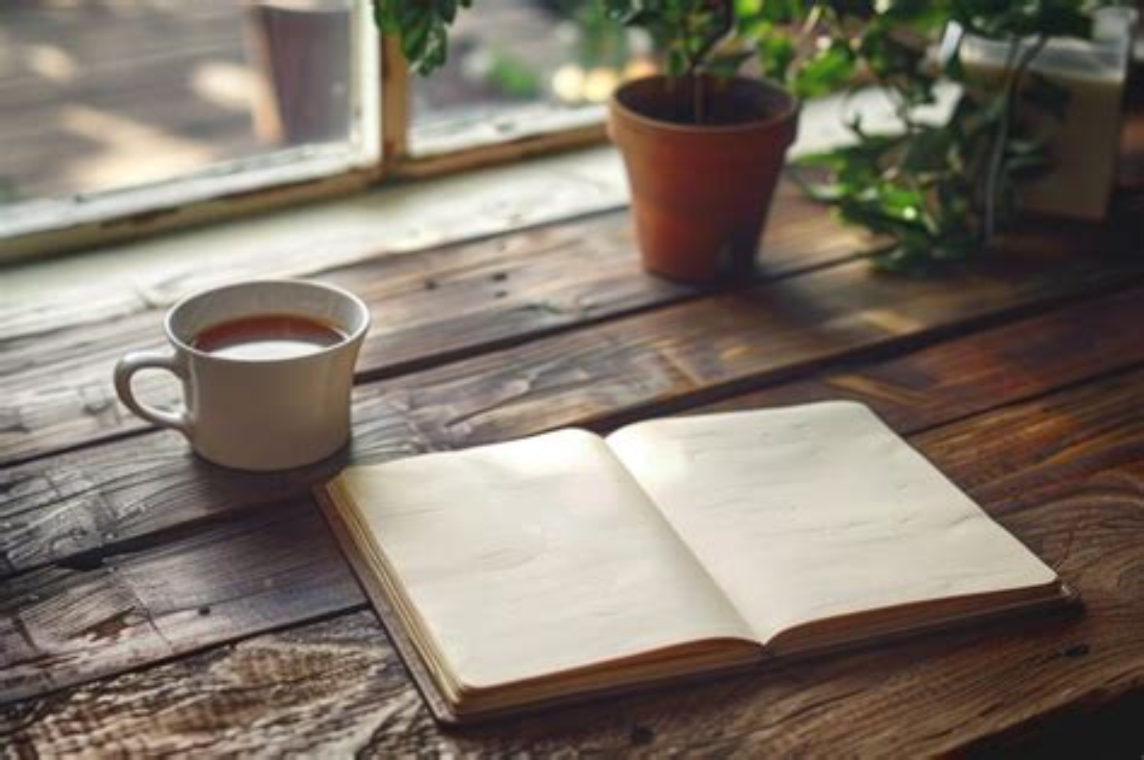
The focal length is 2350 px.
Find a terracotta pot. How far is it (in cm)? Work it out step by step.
Pixel: (701, 170)
Endpoints: (693, 281), (708, 78)
Apparent size = √((708 − 693)² + (281 − 78)²) = 204 px
Actual size ≈ 11.1 cm
Distance = focal length × actual size / apparent size = 2350 × 11.1 / 204 = 127.9 cm
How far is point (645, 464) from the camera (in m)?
1.103
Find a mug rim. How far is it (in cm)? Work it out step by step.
Pixel: (254, 283)
Endpoints: (162, 324), (370, 317)
Apparent size = √((370 − 162)² + (324 − 317)²) = 208 px
Actual size ≈ 9.6 cm
Distance = focal length × actual size / apparent size = 2350 × 9.6 / 208 = 108.5 cm
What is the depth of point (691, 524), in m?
1.060
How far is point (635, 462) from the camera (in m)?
1.106
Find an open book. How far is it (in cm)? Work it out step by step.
Pixel: (667, 553)
Endpoints: (355, 568), (1014, 539)
Apparent size = √((1014 − 355)² + (568 − 539)²) = 660 px
Actual size ≈ 29.2 cm
Distance = focal length × actual size / apparent size = 2350 × 29.2 / 660 = 104.0 cm
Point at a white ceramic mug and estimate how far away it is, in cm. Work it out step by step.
Pixel: (257, 387)
Endpoints: (119, 396), (355, 360)
Apparent size = √((355 − 119)² + (396 − 360)²) = 239 px
Actual size ≈ 11.1 cm
Distance = focal length × actual size / apparent size = 2350 × 11.1 / 239 = 109.1 cm
